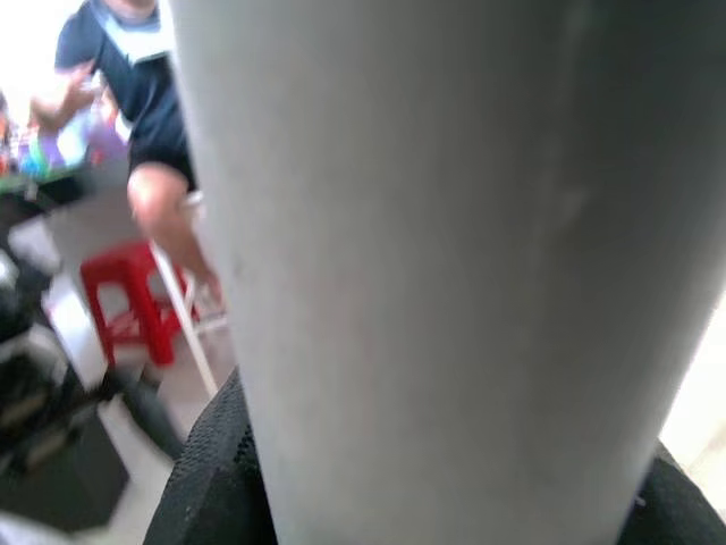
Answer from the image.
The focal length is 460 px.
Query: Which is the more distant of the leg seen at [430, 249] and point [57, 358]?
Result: point [57, 358]
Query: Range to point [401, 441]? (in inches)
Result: about 2.1in
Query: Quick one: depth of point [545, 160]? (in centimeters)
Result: about 4.2cm
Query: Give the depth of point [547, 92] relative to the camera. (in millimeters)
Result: about 39mm
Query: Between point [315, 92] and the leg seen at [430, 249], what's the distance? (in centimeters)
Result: about 1.8cm
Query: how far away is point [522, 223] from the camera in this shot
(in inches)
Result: about 1.7in
